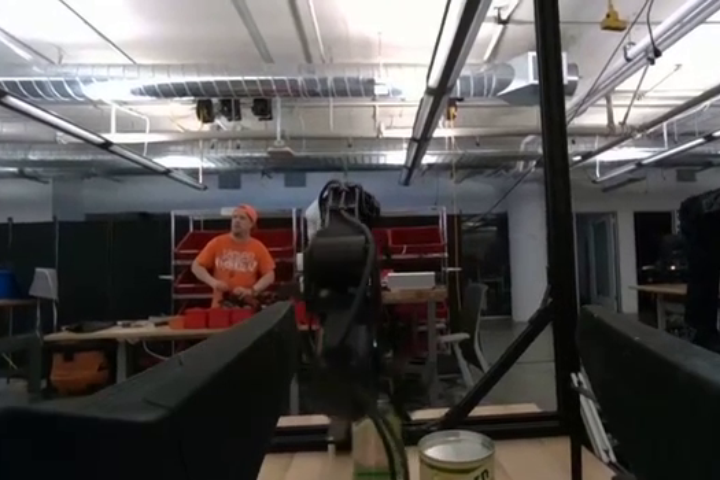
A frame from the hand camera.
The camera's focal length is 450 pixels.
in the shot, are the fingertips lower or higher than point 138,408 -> higher
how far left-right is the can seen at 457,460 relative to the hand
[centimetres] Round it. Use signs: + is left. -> -3
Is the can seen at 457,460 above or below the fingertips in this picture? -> below
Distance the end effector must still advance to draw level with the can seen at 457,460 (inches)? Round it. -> 8
